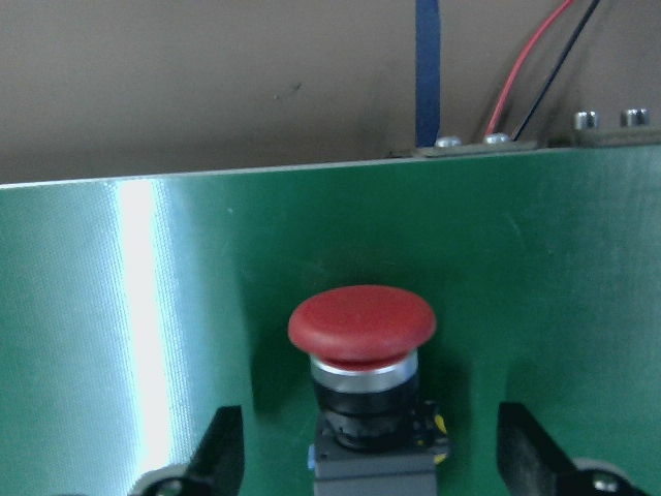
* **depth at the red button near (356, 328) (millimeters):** 125
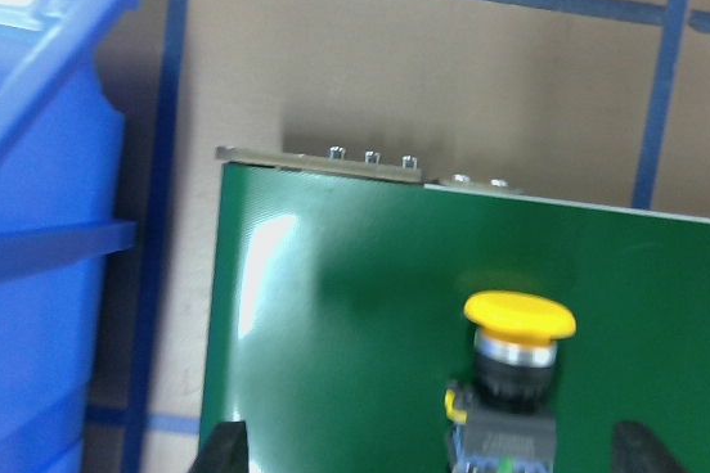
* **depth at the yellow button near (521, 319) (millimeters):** 236
